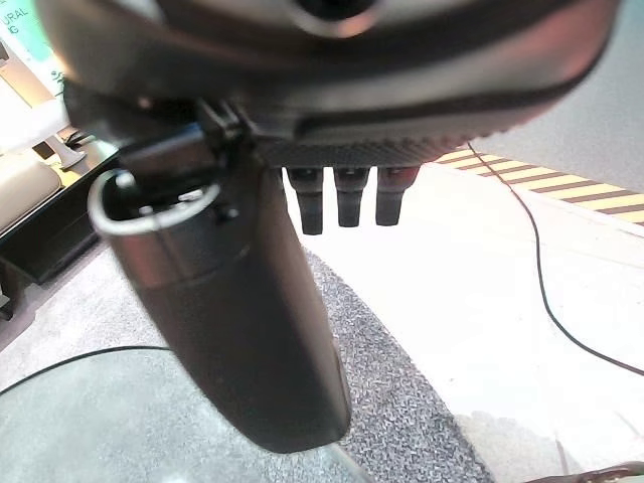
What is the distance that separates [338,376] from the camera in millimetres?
83

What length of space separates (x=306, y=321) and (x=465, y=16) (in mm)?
61

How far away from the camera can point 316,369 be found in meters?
0.07

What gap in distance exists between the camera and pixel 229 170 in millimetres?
54

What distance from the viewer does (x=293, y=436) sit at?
0.07m

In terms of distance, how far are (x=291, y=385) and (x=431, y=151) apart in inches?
2.36

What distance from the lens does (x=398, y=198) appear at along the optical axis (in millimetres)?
141

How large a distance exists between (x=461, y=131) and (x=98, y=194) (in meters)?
0.07

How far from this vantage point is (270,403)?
2.71 inches

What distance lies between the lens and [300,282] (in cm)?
6.7

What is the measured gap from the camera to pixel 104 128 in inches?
2.02

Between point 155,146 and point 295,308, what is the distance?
4.0 centimetres

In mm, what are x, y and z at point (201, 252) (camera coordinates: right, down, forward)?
(-20, 0, 50)

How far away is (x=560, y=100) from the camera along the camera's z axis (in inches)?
2.37

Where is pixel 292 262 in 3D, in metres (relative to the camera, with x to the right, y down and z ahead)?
(-0.006, 0.002, 0.065)

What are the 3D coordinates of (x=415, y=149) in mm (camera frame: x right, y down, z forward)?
(19, -21, 63)

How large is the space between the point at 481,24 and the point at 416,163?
0.098 feet
